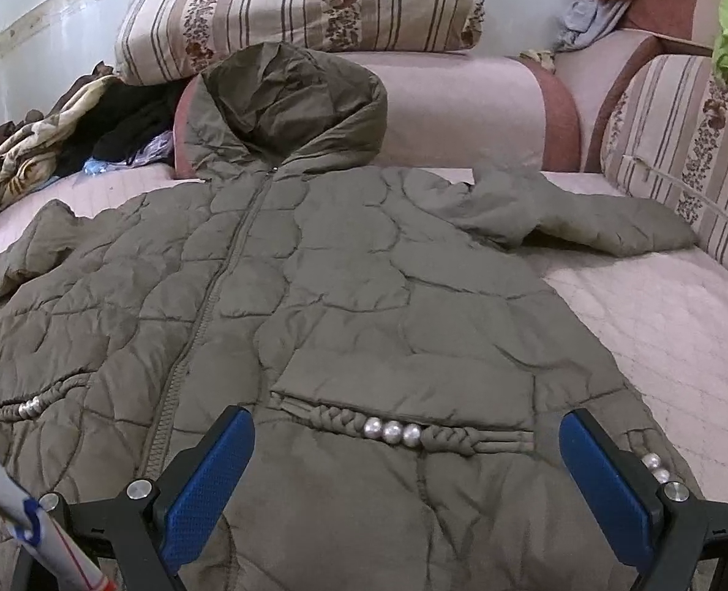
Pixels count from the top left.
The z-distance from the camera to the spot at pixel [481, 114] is 61 cm.
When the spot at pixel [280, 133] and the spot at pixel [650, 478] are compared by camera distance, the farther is the spot at pixel [280, 133].
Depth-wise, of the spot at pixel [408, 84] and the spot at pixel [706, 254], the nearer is the spot at pixel [706, 254].
